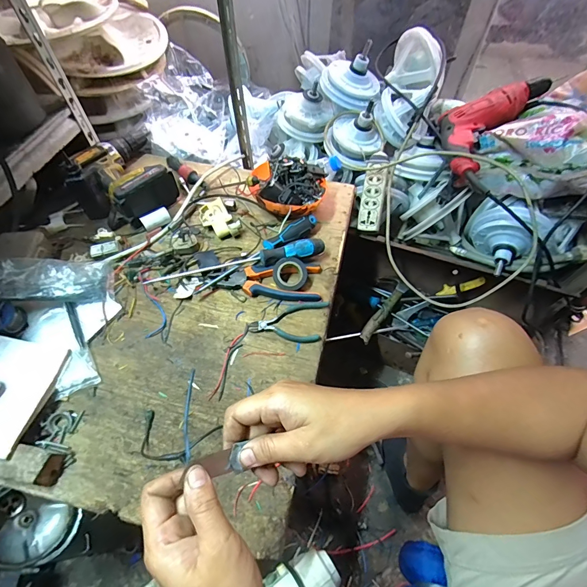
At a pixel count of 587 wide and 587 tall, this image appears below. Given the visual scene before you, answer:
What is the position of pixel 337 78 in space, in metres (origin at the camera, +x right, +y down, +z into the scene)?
(0.101, -0.486, 0.798)

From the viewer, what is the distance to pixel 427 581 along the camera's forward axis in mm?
501

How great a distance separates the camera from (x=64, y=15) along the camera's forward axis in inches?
29.90

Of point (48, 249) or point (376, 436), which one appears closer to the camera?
point (376, 436)

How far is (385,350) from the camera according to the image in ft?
2.680

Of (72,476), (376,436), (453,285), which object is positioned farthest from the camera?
(453,285)

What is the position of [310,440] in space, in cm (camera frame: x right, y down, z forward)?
(1.2, 11.0, 26.3)

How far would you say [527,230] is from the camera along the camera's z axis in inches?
25.50

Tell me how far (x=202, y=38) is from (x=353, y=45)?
19.01 inches

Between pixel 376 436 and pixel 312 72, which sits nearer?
pixel 376 436

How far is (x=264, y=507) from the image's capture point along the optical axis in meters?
0.434

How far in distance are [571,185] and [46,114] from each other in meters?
1.000

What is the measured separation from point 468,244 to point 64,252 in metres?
0.816

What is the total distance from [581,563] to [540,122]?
640mm

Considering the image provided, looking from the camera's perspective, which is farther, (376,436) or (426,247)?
(426,247)

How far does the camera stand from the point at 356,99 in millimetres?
771

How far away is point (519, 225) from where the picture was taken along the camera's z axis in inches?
25.39

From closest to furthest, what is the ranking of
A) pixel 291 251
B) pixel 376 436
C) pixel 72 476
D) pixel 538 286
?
pixel 376 436 → pixel 72 476 → pixel 291 251 → pixel 538 286

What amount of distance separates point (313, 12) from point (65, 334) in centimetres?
106.8

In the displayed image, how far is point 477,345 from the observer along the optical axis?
1.252 ft

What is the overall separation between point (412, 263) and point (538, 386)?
1.783ft

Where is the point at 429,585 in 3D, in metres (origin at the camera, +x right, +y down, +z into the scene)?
(0.191, 0.411, 0.496)

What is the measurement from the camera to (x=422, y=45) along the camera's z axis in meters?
0.757
